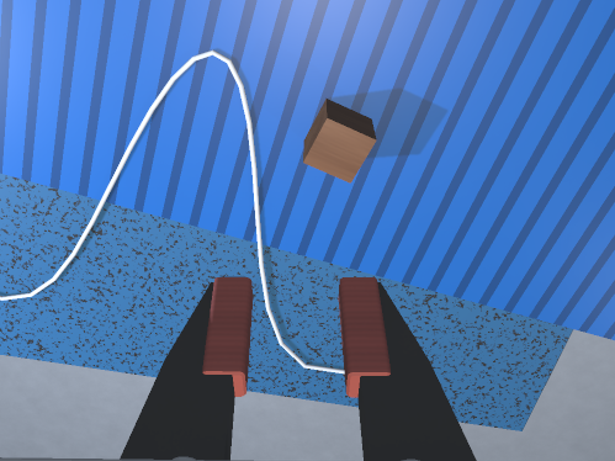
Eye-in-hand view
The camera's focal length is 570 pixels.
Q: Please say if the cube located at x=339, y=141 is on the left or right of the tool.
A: Pretty sure it's right.
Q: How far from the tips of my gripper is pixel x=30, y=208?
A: The gap is 328 millimetres.
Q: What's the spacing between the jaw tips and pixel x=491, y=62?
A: 253 millimetres, roughly.
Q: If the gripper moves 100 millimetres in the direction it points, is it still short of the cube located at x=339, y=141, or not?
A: Yes
